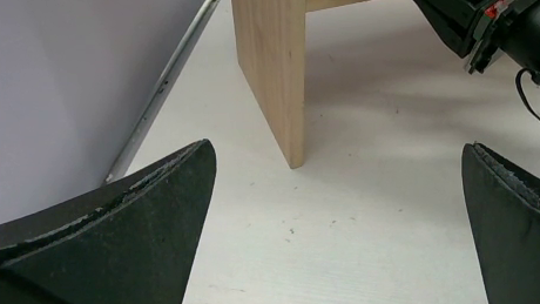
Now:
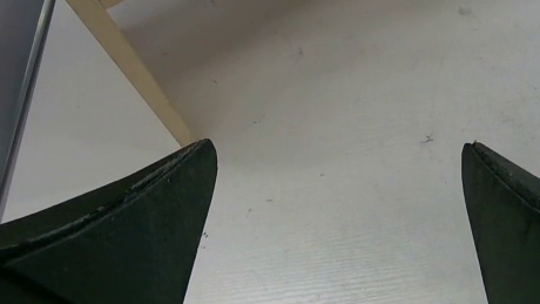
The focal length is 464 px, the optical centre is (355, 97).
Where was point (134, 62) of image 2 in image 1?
[299, 62]
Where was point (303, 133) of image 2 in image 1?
[389, 173]
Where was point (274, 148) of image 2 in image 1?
[362, 179]
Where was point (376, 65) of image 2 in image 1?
[460, 137]
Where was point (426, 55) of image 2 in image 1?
[504, 140]
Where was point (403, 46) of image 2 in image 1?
[485, 128]
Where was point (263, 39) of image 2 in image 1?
[367, 94]
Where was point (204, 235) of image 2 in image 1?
[290, 231]
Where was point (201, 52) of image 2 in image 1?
[314, 91]
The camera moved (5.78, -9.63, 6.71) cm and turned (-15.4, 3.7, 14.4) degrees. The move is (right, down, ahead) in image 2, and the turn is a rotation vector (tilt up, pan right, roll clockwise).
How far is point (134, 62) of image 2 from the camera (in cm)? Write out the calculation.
In image 1: (299, 62)
Lens distortion: small
Corrected for the turn = (299, 62) rotated by (15.4, -3.7, -14.4) degrees = (241, -49)
Shift in y = -49 - 62 = -111 px
Pixels from centre = -49 - 97 = -146 px
Depth = (focal length × move down - pixels from centre × move ahead) / shift = (464 × (-9.63) - (-146) × 6.71) / (-111) = (-4468.32 - (-979.66)) / (-111) = -3488.66 / (-111) = 31.4 cm
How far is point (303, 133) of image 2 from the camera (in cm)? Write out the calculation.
In image 1: (389, 173)
Lens distortion: small
Corrected for the turn = (389, 173) rotated by (15.4, -3.7, -14.4) degrees = (361, 42)
Shift in y = 42 - 133 = -91 px
Pixels from centre = 42 - 97 = -55 px
Depth = (focal length × move down - pixels from centre × move ahead) / shift = (464 × (-9.63) - (-55) × 6.71) / (-91) = (-4468.32 - (-369.05)) / (-91) = -4099.27 / (-91) = 45.0 cm
